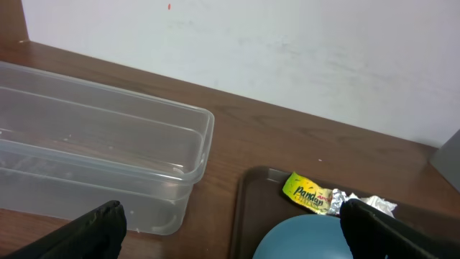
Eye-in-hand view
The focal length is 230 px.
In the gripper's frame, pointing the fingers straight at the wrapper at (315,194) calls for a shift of 121 mm to the right and 157 mm down.
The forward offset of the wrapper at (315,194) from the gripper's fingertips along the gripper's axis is 188 mm.
